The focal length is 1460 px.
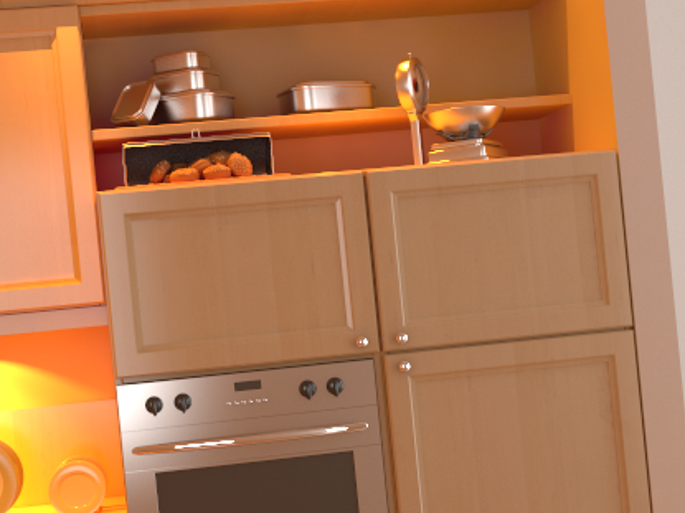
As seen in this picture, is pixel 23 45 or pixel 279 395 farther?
pixel 23 45

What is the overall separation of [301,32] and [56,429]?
1226mm

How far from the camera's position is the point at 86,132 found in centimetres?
349

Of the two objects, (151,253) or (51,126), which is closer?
(151,253)

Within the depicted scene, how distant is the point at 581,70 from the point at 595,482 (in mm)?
1010

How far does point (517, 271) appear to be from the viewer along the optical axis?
3363 mm

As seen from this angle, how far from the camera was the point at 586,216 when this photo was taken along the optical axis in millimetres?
3393

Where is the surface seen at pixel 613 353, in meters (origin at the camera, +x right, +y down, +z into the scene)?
(0.63, 0.23, 3.38)

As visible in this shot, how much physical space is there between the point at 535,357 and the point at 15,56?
4.63 feet

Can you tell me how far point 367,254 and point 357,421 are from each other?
0.38m

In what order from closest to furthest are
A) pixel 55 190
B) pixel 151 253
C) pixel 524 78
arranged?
pixel 151 253 → pixel 55 190 → pixel 524 78

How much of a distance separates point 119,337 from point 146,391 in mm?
133

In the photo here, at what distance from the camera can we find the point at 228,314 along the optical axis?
3261mm

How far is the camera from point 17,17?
3474mm

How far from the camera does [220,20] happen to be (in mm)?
3745

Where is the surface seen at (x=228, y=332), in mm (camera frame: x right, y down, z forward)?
(-254, 170, 3259)

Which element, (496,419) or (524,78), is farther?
(524,78)

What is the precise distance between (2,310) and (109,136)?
49 cm

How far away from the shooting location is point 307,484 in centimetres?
327

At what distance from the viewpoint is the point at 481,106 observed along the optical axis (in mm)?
3408

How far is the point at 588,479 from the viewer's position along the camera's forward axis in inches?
133

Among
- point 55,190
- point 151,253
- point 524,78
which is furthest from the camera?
point 524,78

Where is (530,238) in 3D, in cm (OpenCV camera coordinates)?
(43, -4, 337)
